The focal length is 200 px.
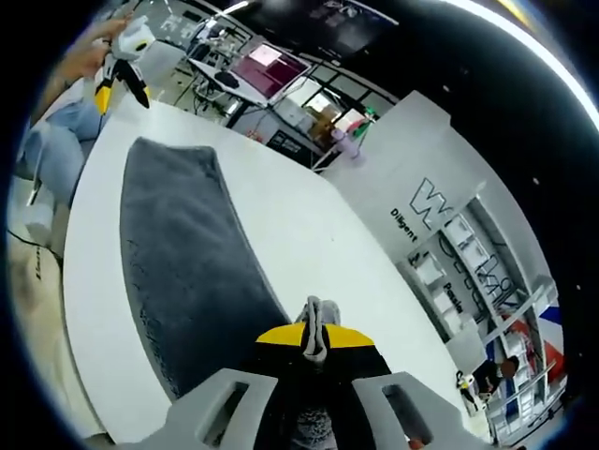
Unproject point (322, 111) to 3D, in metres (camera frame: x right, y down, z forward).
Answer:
(0.231, -2.667, 3.707)

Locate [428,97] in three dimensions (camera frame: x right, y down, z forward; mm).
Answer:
(1748, -2061, 2060)

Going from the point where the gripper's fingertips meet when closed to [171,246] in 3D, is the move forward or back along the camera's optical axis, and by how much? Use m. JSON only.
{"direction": "forward", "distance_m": 0.040}

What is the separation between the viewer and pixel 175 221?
0.619ft

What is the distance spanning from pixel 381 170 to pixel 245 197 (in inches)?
100.38

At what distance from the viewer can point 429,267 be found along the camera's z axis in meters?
1.93

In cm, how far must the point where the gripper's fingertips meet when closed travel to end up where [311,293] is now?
20.7

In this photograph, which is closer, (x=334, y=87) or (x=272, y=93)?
(x=272, y=93)

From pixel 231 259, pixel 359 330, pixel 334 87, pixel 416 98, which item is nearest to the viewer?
pixel 231 259

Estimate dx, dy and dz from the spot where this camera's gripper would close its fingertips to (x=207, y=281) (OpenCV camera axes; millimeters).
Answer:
(-118, -7, 52)

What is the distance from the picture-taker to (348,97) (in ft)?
11.12

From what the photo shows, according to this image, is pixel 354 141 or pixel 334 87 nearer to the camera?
pixel 354 141

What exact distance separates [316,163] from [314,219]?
2.18m

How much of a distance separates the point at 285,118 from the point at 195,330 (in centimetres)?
240.0

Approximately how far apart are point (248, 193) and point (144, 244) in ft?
0.90

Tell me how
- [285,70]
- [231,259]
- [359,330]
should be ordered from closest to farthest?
[231,259]
[359,330]
[285,70]

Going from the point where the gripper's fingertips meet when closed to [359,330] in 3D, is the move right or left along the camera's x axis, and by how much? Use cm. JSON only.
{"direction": "right", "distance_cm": 8.5}

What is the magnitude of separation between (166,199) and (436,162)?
2.93m

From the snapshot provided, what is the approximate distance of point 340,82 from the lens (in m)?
3.44

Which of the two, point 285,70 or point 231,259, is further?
point 285,70

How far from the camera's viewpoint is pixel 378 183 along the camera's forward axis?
2.58 metres

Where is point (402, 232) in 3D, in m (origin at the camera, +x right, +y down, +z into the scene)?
(1.238, -0.031, 2.504)

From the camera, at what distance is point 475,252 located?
1.53 metres

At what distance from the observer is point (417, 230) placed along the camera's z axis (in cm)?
240.1

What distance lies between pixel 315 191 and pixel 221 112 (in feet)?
10.62

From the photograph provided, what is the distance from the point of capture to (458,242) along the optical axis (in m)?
1.66

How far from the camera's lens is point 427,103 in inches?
81.81
